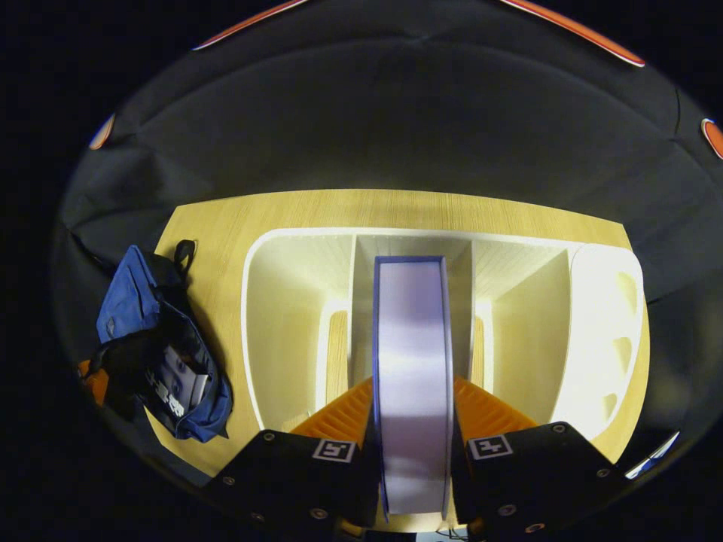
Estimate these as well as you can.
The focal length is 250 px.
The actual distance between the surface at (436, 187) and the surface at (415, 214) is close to 6.3 cm.
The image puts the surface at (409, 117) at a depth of 20.0 cm.
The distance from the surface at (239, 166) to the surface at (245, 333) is 29.3 cm.
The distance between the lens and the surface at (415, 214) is 37.1 cm.
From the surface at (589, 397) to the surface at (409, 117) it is 34.8 cm.
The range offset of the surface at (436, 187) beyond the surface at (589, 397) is 25.4 cm.
